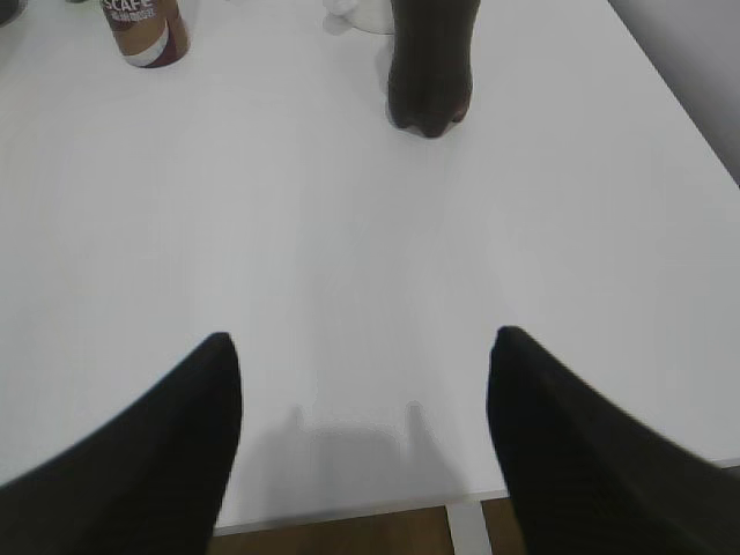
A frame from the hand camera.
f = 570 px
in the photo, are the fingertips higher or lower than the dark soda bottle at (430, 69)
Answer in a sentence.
The fingertips are lower in the photo.

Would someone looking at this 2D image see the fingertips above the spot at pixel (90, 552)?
Yes.

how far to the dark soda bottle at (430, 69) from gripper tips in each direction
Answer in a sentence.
Reaching the dark soda bottle at (430, 69) means the fingers travel 4.6 centimeters to the right, 3.2 centimeters up and 27.6 centimeters forward.

